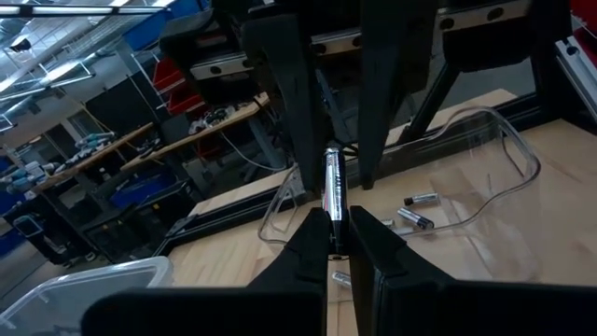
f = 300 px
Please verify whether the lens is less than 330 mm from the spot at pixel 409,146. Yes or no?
no
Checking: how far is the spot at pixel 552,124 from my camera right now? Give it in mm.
It's about 418 mm away.
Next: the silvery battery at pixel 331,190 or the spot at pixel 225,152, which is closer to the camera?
The silvery battery at pixel 331,190 is the nearer one.
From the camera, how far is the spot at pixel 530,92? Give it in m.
Maybe 0.482 m.
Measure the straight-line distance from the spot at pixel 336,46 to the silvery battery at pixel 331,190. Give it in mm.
It comes to 76 mm.
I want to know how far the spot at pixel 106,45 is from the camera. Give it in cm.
379.7 cm, roughly.
